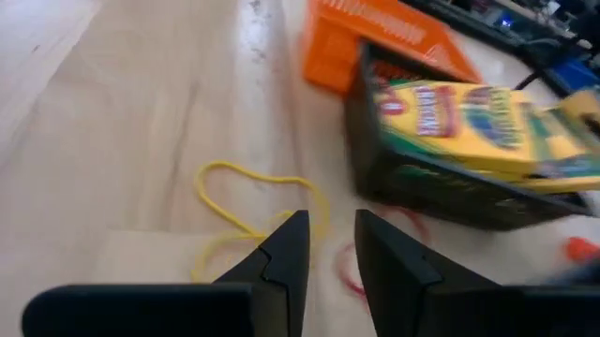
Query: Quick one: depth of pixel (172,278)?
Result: 5 in.
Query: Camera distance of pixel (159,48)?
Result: 8 in.
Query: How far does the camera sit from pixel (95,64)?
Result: 7 in.
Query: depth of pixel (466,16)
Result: 23 in.
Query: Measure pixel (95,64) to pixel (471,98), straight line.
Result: 9 in.
